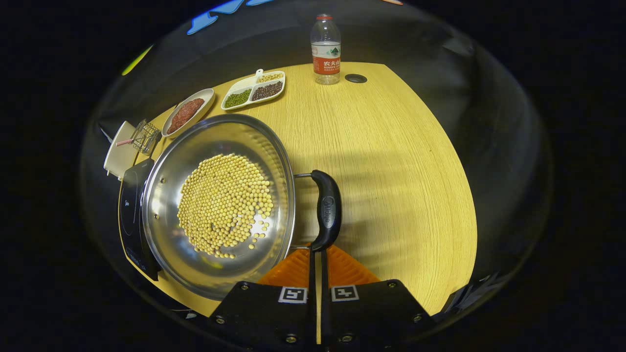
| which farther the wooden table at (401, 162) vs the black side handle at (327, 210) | The wooden table. |
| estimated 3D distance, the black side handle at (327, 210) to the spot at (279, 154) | 3.1 in. |
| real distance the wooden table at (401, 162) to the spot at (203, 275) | 13.6 in. |
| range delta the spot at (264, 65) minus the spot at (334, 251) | 8.9 in. |
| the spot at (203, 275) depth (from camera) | 5.4 in. |
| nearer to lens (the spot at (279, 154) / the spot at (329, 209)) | The spot at (329, 209). |
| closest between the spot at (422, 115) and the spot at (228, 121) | The spot at (228, 121). |
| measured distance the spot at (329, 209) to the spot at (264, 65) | 20.5 in. |
